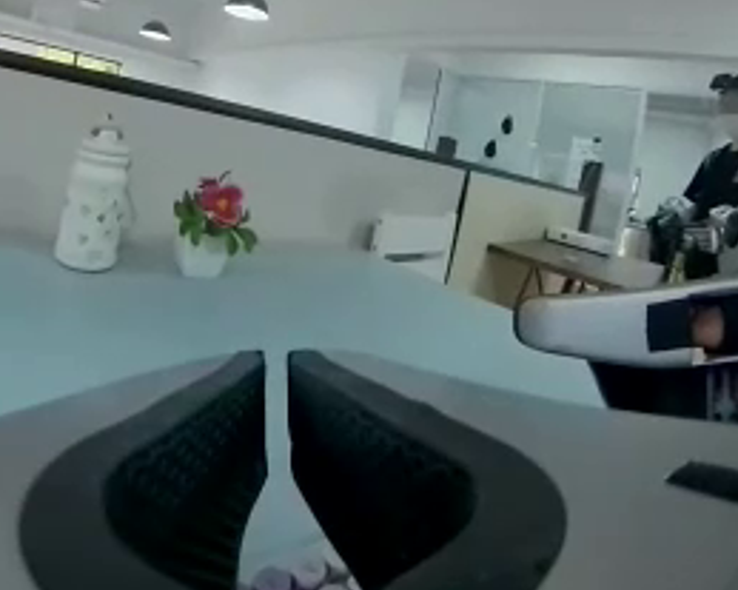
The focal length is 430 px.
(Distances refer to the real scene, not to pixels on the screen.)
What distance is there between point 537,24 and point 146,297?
3.824 metres

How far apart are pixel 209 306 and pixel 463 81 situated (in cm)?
524.9

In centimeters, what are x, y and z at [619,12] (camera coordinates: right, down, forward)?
(205.9, -195.1, 272.5)

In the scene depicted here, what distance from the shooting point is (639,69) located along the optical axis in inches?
139.20

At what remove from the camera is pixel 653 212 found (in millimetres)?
4268

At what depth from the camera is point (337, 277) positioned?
76.4cm

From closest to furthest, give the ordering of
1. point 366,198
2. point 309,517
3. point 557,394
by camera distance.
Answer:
point 309,517 → point 557,394 → point 366,198

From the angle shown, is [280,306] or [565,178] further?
[565,178]

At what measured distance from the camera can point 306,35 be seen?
4483 mm

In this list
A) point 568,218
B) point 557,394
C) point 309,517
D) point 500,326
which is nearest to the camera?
point 309,517

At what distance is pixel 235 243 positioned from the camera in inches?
21.77

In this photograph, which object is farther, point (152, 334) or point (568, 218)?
point (568, 218)

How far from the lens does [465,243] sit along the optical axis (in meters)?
1.508

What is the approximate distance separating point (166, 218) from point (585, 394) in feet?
2.131

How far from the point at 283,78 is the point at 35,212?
511.8 centimetres

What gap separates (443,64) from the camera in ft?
15.018

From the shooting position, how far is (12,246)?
0.439 metres

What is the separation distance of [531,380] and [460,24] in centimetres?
391.3

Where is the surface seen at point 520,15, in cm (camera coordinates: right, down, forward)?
(141.3, -224.3, 316.1)

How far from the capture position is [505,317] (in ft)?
2.591

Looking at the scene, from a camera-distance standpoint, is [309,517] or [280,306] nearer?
[309,517]

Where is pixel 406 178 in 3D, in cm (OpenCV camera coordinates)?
(10.5, -30.2, 113.0)

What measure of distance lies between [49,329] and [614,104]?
16.290 ft
